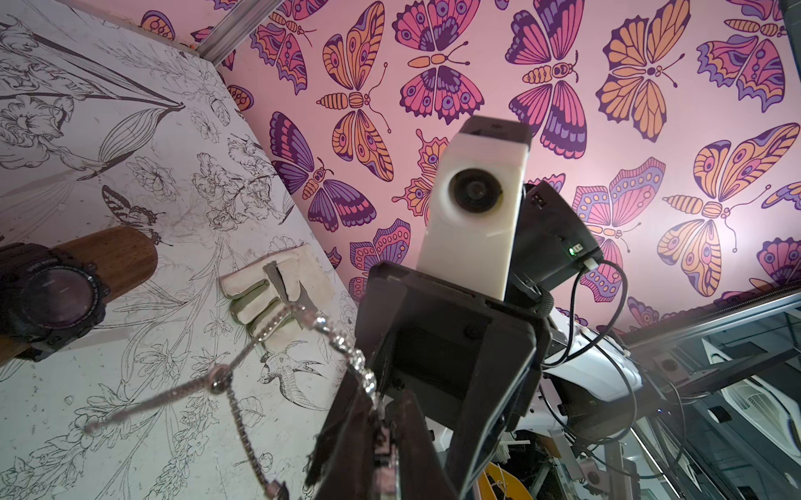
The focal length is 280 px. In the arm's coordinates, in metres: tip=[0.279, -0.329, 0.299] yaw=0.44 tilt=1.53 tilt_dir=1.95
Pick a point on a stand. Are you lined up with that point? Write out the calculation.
Stand: pixel (112, 256)
Where the gripper would land, going straight down: (331, 427)
Error right in the picture ≈ -0.096 m
Error up in the picture ≈ 0.131 m
Picture right, in the arm's axes = (cos(yaw), sin(yaw)) = (cos(0.44), sin(0.44)) = (0.905, 0.426)
Picture up, in the arm's axes = (-sin(yaw), cos(yaw)) = (-0.426, 0.905)
Move = error right × picture right + error up × picture up = -0.096 × (0.905, 0.426) + 0.131 × (-0.426, 0.905) = (-0.143, 0.078) m
Target = tip + move = (0.279, -0.329) + (-0.143, 0.078) = (0.136, -0.251) m
Distance to move = √((-0.143)² + 0.078²) = 0.163 m
Lined up (within 0.02 m)? 0.163 ≥ 0.02, so no
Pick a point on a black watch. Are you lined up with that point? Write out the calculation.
Black watch: pixel (56, 298)
Where the gripper would land, going straight down: (331, 427)
Error right in the picture ≈ -0.095 m
Error up in the picture ≈ 0.081 m
Picture right, in the arm's axes = (cos(yaw), sin(yaw)) = (cos(0.44), sin(0.44)) = (0.905, 0.426)
Picture up, in the arm's axes = (-sin(yaw), cos(yaw)) = (-0.426, 0.905)
Move = error right × picture right + error up × picture up = -0.095 × (0.905, 0.426) + 0.081 × (-0.426, 0.905) = (-0.120, 0.033) m
Target = tip + move = (0.279, -0.329) + (-0.120, 0.033) = (0.159, -0.296) m
Distance to move = √((-0.120)² + 0.033²) = 0.124 m
Lined up (within 0.02 m)? 0.124 ≥ 0.02, so no
